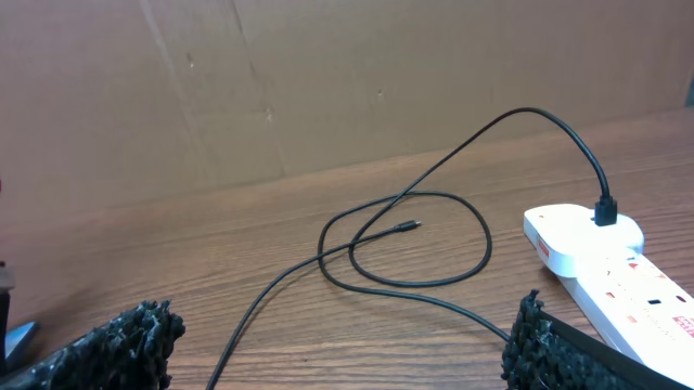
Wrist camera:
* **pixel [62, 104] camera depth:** 24.2 inches
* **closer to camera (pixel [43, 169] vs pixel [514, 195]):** pixel [514, 195]
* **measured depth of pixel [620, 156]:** 18.1 inches
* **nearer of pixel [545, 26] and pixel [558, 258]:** pixel [558, 258]
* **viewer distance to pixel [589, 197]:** 15.7 inches
